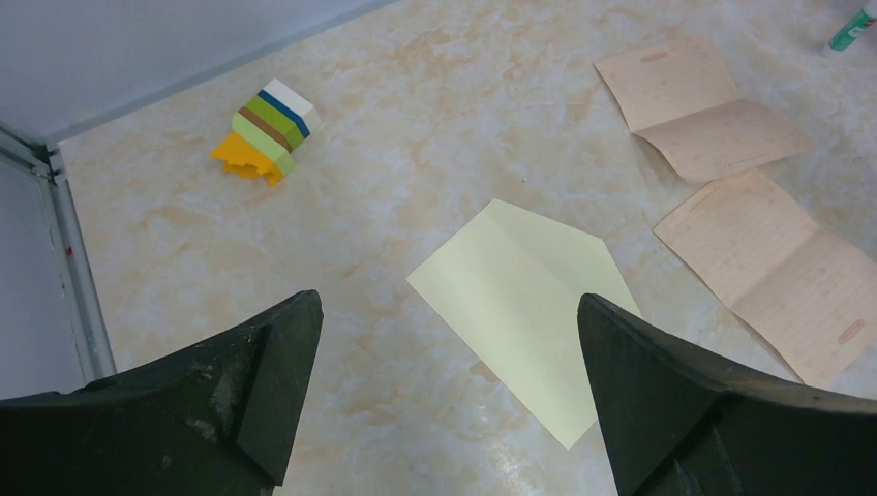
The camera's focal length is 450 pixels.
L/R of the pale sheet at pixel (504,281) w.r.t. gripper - right
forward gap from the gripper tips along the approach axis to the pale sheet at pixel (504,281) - 0.18 meters
